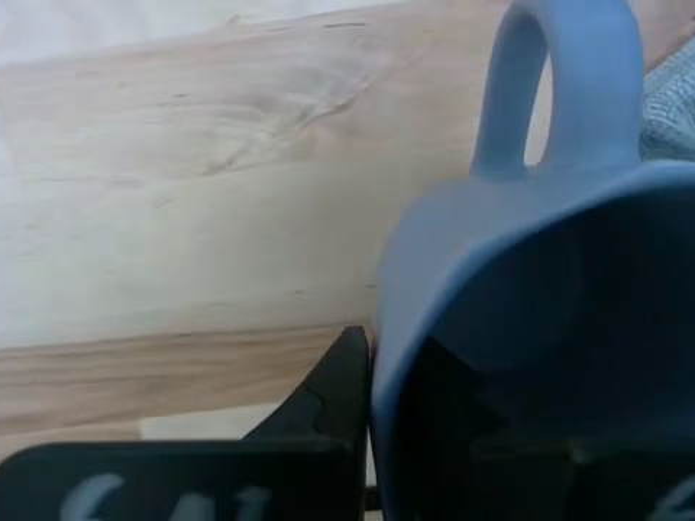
Taking depth into account, the point at (409, 165) and the point at (326, 223) are 3.4cm apart.
The straight-line distance between the point at (280, 38) and the point at (115, 330) is 11.8cm.
The scene depth at the point at (409, 165) is 15.8cm.
The point at (280, 38) is at a depth of 14.7cm.
The distance of the point at (258, 374) from the point at (199, 262) is about 4.7cm.
Between the point at (420, 25) and the point at (258, 374), the one closer to the camera is the point at (420, 25).
From where the picture was taken, the point at (199, 262) is about 16.5cm away.
